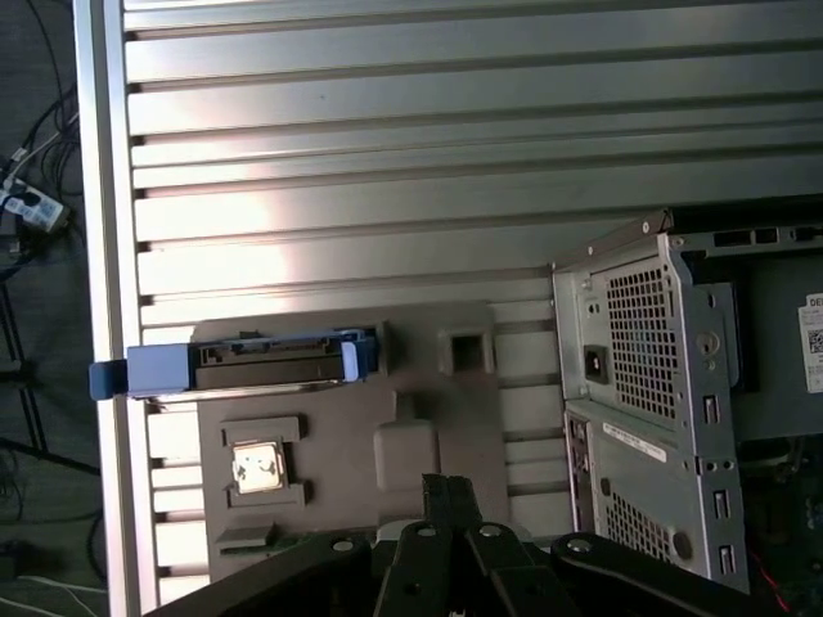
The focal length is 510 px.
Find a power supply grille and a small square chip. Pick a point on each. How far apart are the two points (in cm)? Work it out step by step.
Power supply grille: pixel (643, 373), depth: about 27.1 cm
Small square chip: pixel (256, 465), depth: about 35.2 cm
Offset across the image: about 24.3 cm
Depth offset = 35.2 - 27.1 = 8.1 cm
Straight-line distance = sqrt(offset across the image^2 + depth offset^2) = sqrt(24.3^2 + 8.1^2) = 25.6 cm
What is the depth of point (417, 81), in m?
0.378
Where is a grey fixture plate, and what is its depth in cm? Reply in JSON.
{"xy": [425, 436], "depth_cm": 22.9}
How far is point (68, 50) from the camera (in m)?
1.211
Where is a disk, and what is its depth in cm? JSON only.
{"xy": [262, 363], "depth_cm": 21.9}
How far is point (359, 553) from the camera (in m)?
0.106
